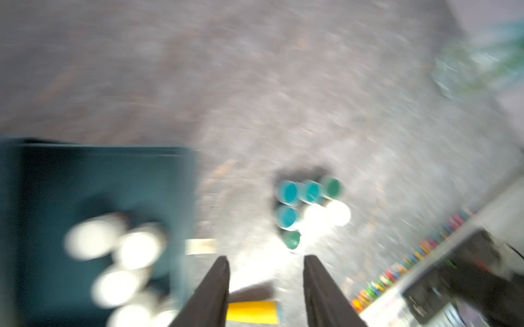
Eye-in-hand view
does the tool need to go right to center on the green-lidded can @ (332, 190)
Yes
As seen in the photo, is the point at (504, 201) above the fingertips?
Yes
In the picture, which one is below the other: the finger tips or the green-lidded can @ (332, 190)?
The finger tips
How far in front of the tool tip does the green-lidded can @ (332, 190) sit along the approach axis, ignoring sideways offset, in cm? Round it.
17 centimeters
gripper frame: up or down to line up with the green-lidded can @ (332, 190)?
Down
